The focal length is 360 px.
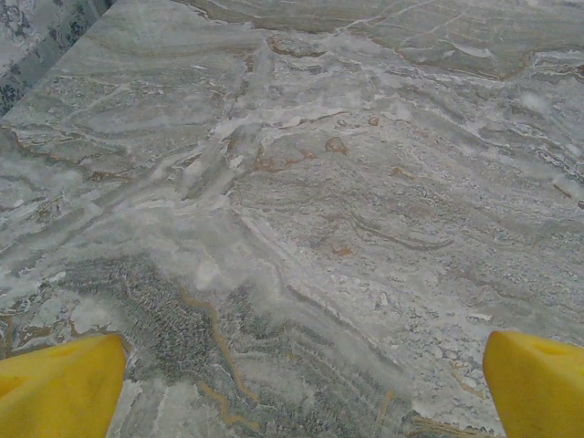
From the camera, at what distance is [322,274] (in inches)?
6.66

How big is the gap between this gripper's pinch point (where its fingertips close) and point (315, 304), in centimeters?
6.8

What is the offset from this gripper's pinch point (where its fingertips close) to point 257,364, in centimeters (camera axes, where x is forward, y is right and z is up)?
(5.3, -1.7, -2.4)

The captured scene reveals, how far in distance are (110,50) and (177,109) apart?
0.113 m

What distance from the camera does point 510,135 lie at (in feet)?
0.724

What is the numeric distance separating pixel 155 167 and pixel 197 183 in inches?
1.24

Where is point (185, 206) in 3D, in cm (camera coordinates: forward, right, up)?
(19.7, -6.1, 0.7)

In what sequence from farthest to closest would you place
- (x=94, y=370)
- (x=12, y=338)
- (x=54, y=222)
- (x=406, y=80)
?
(x=406, y=80), (x=54, y=222), (x=12, y=338), (x=94, y=370)

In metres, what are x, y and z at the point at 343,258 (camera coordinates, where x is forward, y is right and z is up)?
(0.173, 0.023, -0.019)

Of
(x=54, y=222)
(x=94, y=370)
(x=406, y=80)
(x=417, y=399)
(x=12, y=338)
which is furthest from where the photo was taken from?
(x=406, y=80)

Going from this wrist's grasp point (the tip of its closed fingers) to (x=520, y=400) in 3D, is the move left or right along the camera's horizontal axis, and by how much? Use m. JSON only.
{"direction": "right", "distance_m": 0.049}

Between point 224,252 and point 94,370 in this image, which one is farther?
point 224,252

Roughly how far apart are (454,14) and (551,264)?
25.6 centimetres

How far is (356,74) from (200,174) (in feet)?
0.465

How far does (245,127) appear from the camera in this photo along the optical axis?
235 millimetres

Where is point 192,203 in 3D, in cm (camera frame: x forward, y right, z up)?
(19.8, -5.7, 0.9)

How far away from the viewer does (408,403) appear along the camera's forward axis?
13.5cm

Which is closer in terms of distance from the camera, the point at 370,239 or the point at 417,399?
the point at 417,399

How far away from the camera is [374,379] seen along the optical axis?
0.141 metres

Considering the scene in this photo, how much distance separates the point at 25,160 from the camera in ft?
0.738

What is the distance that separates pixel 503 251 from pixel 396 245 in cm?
5.1

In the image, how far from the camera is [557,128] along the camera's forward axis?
22.3 cm

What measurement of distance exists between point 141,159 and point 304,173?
10.2cm

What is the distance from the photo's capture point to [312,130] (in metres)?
0.230

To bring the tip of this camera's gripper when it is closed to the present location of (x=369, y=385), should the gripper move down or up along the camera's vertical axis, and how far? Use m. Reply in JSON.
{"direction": "down", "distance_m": 0.030}

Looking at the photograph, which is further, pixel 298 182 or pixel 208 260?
pixel 298 182

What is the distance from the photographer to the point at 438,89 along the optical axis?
0.251 metres
